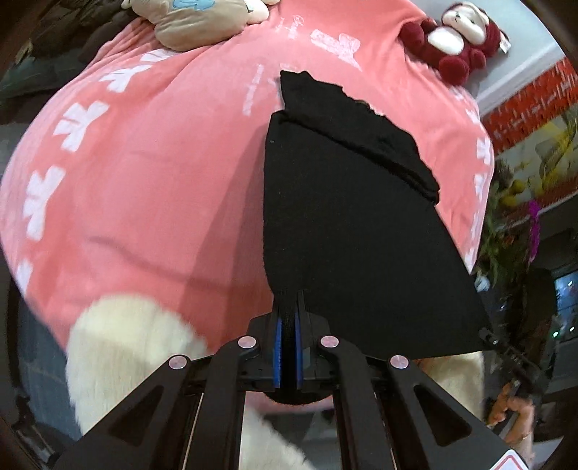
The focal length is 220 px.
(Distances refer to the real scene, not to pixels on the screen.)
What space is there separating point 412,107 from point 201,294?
896 mm

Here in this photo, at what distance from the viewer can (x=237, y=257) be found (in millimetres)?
237

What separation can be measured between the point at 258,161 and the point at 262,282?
0.506 ft

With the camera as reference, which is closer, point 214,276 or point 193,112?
point 214,276

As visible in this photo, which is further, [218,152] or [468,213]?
[468,213]

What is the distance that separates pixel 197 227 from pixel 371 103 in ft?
1.75

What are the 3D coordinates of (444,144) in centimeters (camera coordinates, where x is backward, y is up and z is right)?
(-57.4, 33.3, 52.8)

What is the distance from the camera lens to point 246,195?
0.846ft

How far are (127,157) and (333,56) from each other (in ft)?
2.41

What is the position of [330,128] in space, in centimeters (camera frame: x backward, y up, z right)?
(-29.5, 16.6, 6.1)

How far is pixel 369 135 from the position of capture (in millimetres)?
337

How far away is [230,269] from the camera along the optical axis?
0.23 metres

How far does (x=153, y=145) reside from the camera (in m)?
0.24

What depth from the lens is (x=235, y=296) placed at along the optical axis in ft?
0.75

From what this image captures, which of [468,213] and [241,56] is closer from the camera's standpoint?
[241,56]

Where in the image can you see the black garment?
(347, 224)

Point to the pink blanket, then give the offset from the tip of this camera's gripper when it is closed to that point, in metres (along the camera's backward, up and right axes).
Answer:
(145, 181), offset (-0.097, 0.110, -0.177)

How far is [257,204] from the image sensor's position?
10.18 inches

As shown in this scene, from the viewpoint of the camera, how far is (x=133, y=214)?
214 mm
